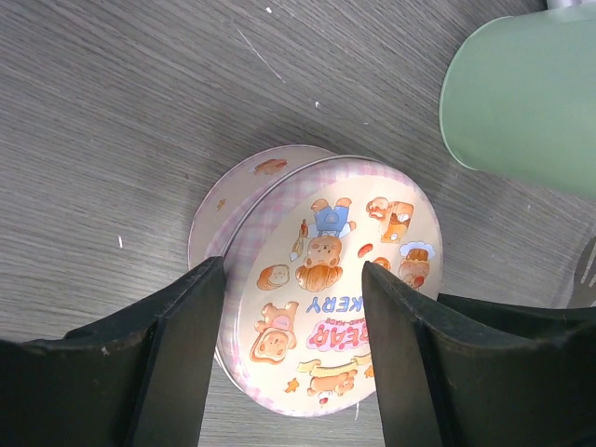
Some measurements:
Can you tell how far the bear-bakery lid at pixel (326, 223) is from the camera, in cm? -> About 15.7 cm
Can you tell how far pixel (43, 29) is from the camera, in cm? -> About 16.1 cm
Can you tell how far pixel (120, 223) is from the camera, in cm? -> About 20.0 cm
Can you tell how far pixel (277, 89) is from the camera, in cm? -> About 20.7 cm
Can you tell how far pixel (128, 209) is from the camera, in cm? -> About 19.9 cm
